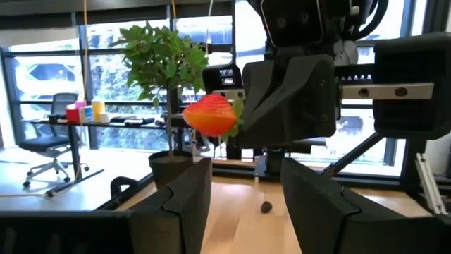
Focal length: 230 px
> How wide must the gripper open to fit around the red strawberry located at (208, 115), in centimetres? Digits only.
2.1
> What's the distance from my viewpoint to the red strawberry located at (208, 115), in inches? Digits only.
4.2
